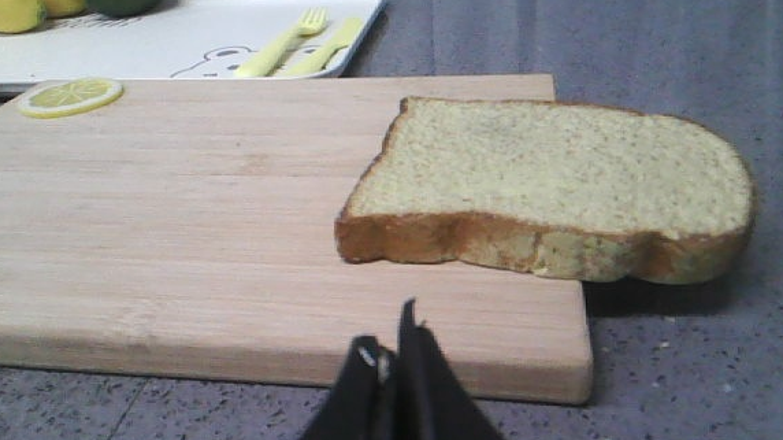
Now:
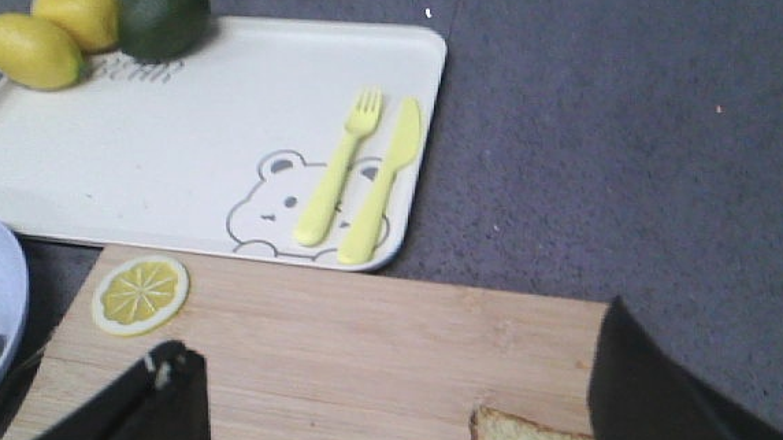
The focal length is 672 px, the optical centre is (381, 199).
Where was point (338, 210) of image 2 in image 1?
[280, 68]
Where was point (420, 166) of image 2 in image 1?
[359, 45]
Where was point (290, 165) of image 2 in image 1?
[236, 52]
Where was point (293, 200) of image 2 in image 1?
[236, 66]
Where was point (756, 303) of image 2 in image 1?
[684, 85]
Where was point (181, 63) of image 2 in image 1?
[139, 18]
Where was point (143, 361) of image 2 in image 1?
on the gripper
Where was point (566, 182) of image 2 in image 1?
[499, 48]
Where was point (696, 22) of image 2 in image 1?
out of view
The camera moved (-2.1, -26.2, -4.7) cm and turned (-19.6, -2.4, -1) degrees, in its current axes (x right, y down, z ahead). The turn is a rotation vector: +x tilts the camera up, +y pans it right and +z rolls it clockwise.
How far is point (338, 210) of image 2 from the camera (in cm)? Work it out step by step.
In image 1: (280, 68)
Lens distortion: small
Without the rotation = (280, 68) rotated by (19.6, 2.4, 1) degrees = (302, -199)
Disparity in y = -199 - 210 = -409 px
Pixels from centre = -199 - 199 = -398 px
Depth = (focal length * move down - pixels from centre * move ahead) / disparity = (672 * (-26.2) - (-398) * (-4.7)) / (-409) = (-17606.4 - 1870.6) / (-409) = -19477 / (-409) = 47.6 cm
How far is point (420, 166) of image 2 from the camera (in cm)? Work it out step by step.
In image 1: (359, 45)
Lens distortion: small
Without the rotation = (359, 45) rotated by (19.6, 2.4, 1) degrees = (392, -229)
Disparity in y = -229 - 166 = -395 px
Pixels from centre = -229 - 199 = -428 px
Depth = (focal length * move down - pixels from centre * move ahead) / disparity = (672 * (-26.2) - (-428) * (-4.7)) / (-395) = (-17606.4 - 2011.6) / (-395) = -19618 / (-395) = 49.7 cm
